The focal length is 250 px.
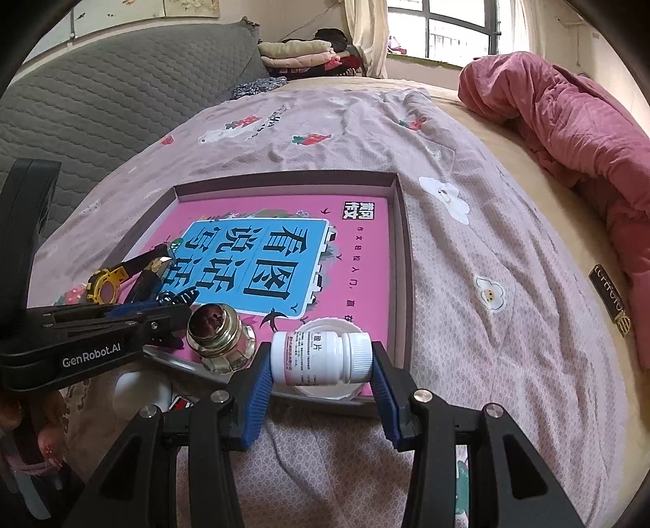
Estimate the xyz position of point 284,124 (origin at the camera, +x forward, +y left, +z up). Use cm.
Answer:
(46.7, 8.3, 35.3)

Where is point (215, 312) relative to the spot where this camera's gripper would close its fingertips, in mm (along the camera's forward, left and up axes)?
(8, 64, 20)

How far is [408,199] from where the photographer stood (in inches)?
10.16

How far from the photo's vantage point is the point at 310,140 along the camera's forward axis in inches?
15.61

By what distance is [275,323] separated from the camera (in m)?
0.169

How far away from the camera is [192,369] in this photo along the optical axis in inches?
4.65

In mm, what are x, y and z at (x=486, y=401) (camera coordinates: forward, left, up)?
(122, -106, -76)

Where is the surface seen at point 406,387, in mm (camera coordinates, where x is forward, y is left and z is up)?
(84, -31, -39)

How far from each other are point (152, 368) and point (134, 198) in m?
0.365

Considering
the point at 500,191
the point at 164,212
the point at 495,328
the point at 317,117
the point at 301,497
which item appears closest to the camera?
the point at 301,497

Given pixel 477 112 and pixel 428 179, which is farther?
pixel 477 112

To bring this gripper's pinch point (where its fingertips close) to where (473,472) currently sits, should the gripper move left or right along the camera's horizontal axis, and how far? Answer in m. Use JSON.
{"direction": "right", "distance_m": 0.048}

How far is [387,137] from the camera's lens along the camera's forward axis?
394 millimetres

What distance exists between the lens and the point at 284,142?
398 millimetres

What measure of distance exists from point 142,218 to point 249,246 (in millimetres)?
171

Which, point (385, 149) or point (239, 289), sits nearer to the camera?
point (239, 289)

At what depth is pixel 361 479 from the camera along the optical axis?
108 millimetres

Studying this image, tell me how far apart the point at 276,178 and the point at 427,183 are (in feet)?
0.619

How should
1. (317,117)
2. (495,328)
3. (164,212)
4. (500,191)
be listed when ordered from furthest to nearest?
(317,117) > (164,212) > (500,191) > (495,328)

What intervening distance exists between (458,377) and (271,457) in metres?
0.126

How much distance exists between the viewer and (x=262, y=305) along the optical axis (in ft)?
0.592

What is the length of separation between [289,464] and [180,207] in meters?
0.332

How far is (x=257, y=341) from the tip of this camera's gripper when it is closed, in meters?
0.055

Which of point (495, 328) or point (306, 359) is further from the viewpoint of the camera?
point (495, 328)

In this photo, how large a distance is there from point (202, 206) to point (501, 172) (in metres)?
0.487

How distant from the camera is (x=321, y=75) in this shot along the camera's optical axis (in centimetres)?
128.4

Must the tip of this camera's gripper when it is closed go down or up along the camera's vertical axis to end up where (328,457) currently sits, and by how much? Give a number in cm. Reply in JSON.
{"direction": "down", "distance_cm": 6.4}
